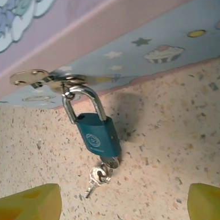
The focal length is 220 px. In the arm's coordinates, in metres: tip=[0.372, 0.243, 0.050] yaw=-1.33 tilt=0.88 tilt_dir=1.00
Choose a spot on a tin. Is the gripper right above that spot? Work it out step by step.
Tin: pixel (108, 24)
Going straight down, the gripper lands at: (168, 182)
Error right in the image ≈ 0.020 m, after correcting for the viewing angle (in raw pixels, the point is left of the landing spot)
Error up in the image ≈ 0.056 m
Image right, in the arm's axes = (cos(yaw), sin(yaw)) = (cos(-1.33), sin(-1.33)) = (0.238, -0.971)
Image up, in the arm's axes = (-sin(yaw), cos(yaw)) = (0.971, 0.238)
Move = error right × image right + error up × image up = 0.020 × (0.238, -0.971) + 0.056 × (0.971, 0.238) = (0.059, -0.006) m
Target = tip + move = (0.372, 0.243) + (0.059, -0.006) = (0.431, 0.237) m
Distance to move = √(0.059² + (-0.006)²) = 0.059 m
Lined up (within 0.02 m)? 0.059 ≥ 0.02, so no
